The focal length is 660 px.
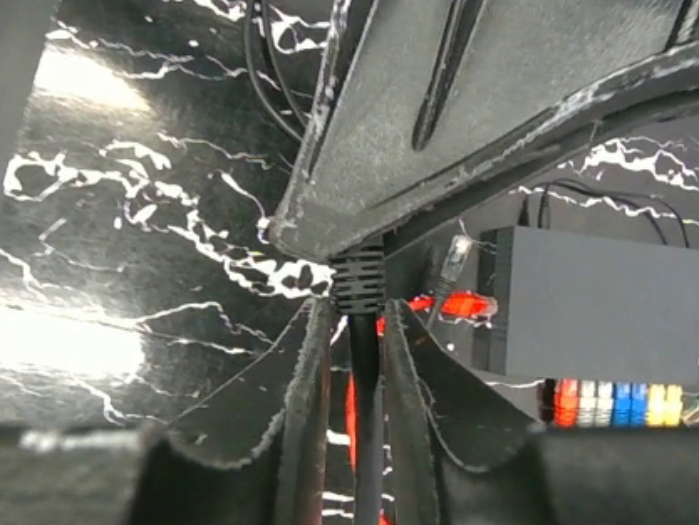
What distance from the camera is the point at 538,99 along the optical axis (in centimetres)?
12.1

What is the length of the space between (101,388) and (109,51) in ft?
0.658

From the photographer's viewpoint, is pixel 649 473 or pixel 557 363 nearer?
pixel 649 473

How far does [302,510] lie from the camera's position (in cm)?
7.9

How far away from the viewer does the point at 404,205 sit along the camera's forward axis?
0.429 feet

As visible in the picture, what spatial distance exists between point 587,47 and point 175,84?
1.086 feet

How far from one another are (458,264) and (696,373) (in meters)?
0.199

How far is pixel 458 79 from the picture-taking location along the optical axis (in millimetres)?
127

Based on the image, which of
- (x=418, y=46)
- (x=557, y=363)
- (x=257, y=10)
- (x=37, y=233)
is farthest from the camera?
(x=557, y=363)

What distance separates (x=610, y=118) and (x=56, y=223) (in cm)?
33.6

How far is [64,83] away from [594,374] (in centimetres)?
39.2

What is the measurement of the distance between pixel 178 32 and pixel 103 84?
5.7 centimetres

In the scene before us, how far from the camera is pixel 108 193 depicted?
0.390 m

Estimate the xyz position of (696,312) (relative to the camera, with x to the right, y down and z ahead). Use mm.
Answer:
(255, 37, 477)

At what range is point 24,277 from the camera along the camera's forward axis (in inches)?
14.80

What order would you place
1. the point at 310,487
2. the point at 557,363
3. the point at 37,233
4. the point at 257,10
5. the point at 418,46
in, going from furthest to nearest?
the point at 557,363, the point at 257,10, the point at 37,233, the point at 418,46, the point at 310,487

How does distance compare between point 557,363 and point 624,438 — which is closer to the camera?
point 624,438

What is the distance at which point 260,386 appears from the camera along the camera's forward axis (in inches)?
3.76

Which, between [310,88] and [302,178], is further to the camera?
[310,88]

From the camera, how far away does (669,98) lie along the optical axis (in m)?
0.126

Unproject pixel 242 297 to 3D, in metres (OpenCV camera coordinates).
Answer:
(-0.066, 0.021, 0.409)

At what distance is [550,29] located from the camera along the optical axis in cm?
11.9

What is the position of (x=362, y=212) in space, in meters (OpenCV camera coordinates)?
(0.003, -0.010, 0.136)
